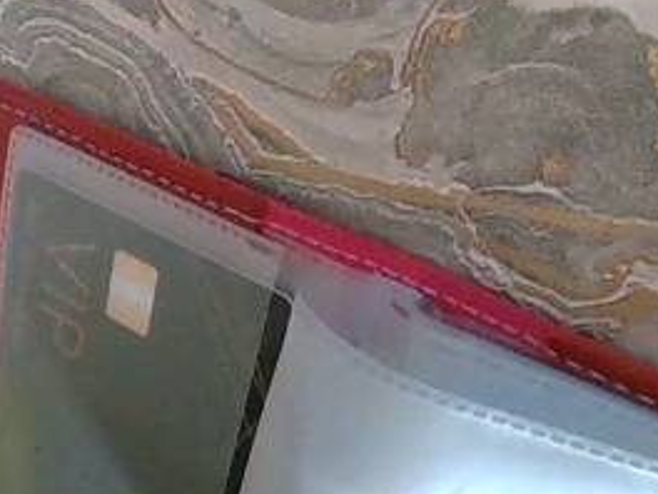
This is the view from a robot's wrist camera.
Relative to the camera, the surface at (362, 113) sits at a depth of five inches.
Seen from the camera, the surface at (76, 203) lies at a depth of six inches.
Checking the surface at (524, 253) against the surface at (81, 447), the farther from the camera turns out to be the surface at (81, 447).
